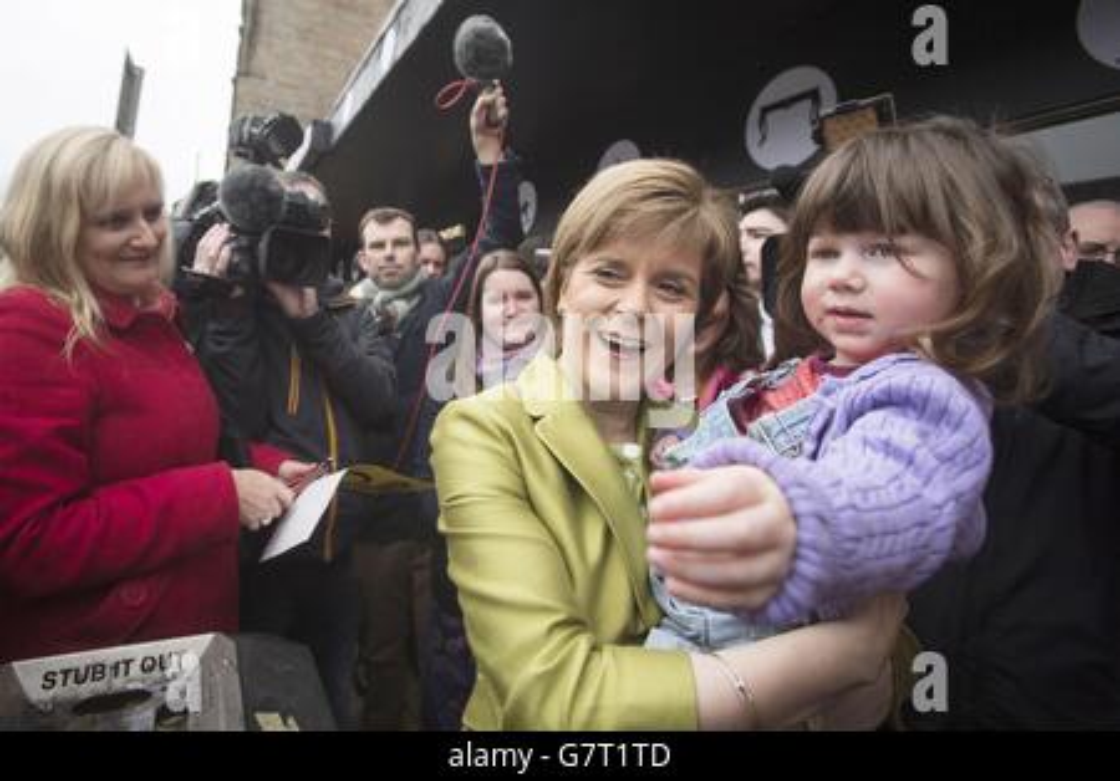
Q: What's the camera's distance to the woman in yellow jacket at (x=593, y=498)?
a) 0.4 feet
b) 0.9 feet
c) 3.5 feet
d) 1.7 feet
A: c
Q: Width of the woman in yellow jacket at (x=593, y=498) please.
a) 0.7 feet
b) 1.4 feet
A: b
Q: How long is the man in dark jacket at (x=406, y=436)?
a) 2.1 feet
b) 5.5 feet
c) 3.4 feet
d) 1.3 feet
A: b
